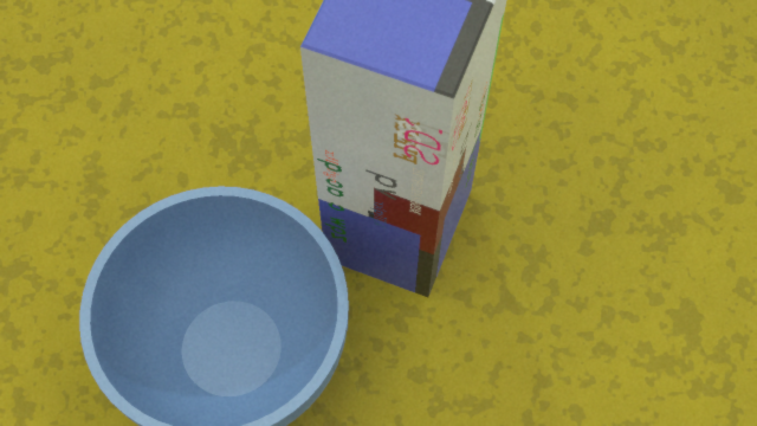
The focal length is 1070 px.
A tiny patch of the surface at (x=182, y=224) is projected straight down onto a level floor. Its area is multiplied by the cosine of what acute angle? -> ~79°
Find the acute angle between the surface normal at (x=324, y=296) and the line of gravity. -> ~69°
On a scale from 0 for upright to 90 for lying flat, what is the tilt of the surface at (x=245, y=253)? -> ~35°
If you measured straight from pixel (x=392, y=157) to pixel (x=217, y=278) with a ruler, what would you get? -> ~12.1 centimeters
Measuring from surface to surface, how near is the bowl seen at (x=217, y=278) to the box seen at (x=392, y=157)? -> ~0.5 centimeters
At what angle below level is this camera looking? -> ~66°
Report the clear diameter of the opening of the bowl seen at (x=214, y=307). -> ~8.6 centimeters
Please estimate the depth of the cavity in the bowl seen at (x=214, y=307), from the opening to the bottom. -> ~4.8 centimeters
